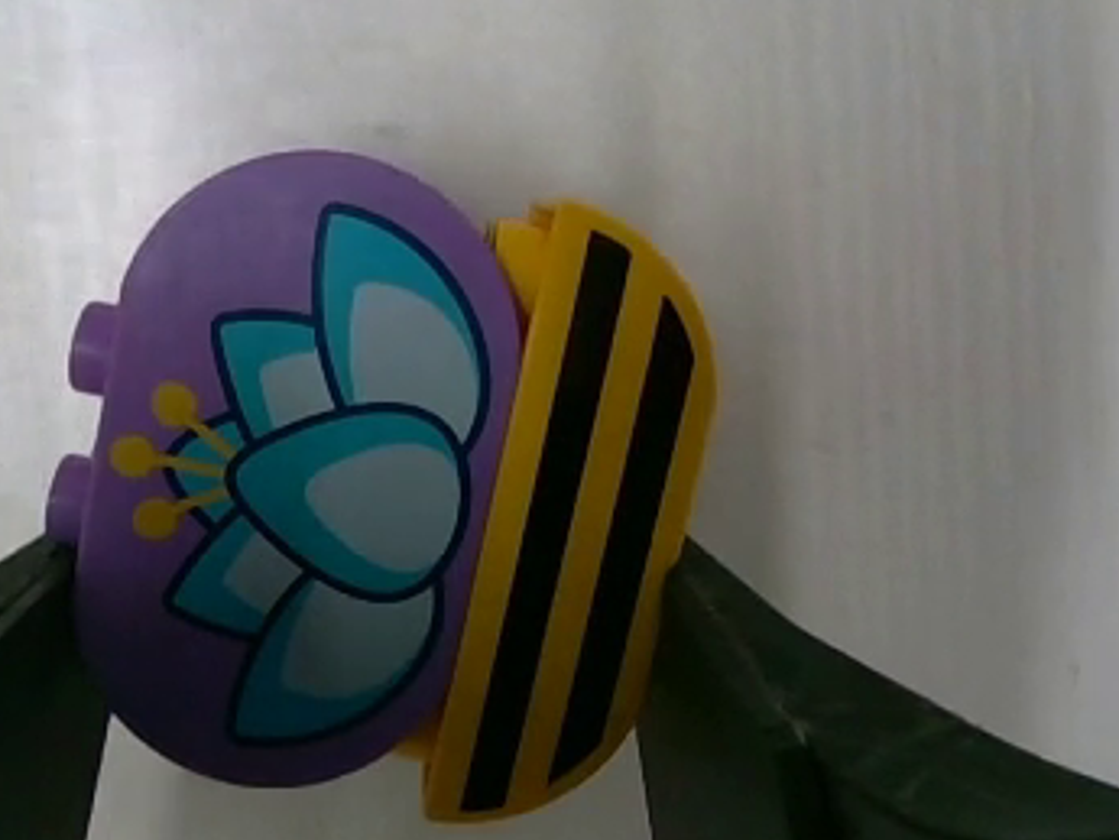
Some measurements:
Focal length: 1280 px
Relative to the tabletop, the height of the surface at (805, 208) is 0.0 centimetres.
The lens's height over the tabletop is 17.5 centimetres.
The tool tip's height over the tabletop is 3.0 centimetres.
